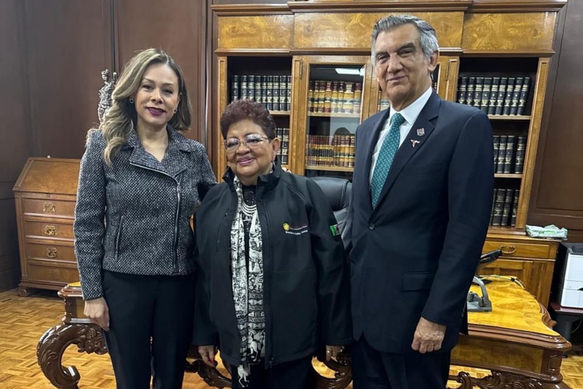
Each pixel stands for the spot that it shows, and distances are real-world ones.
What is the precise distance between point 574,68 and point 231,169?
2840mm

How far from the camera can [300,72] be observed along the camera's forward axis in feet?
8.53

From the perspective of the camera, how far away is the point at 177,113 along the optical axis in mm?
1320

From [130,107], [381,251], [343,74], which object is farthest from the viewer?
[343,74]

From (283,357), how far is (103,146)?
87 cm

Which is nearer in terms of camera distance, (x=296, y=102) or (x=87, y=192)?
(x=87, y=192)

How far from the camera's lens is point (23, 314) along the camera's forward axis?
2.87 metres

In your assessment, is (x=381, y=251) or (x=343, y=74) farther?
(x=343, y=74)

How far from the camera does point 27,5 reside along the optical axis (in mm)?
3396

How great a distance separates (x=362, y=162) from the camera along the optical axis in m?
1.12

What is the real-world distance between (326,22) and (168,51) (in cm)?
152

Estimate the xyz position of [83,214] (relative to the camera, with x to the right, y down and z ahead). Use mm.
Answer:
(-652, 62, 1142)

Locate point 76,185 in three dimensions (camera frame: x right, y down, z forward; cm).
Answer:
(-177, -7, 300)

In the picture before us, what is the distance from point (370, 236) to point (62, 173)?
9.79 feet

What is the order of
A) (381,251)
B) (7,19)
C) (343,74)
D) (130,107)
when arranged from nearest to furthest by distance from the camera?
(381,251) → (130,107) → (343,74) → (7,19)

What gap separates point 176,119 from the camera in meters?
1.33

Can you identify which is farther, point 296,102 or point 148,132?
point 296,102

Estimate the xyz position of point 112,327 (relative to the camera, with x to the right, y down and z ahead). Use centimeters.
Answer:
(-58, 43, 118)

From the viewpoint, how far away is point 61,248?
121 inches

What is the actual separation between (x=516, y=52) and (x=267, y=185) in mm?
2150

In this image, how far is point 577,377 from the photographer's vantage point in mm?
2242

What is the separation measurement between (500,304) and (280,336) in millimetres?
1007

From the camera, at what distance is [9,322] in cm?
272
